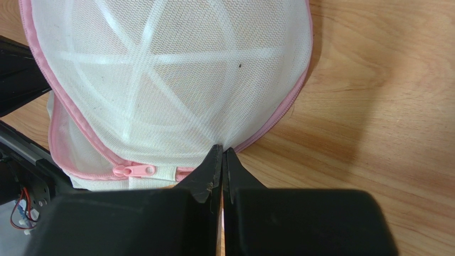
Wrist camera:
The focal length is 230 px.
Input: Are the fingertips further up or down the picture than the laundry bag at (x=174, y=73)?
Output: Down
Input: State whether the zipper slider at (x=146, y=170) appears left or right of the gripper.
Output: Left
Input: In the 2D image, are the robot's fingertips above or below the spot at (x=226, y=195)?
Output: Above
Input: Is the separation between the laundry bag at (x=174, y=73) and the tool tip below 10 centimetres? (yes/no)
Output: Yes
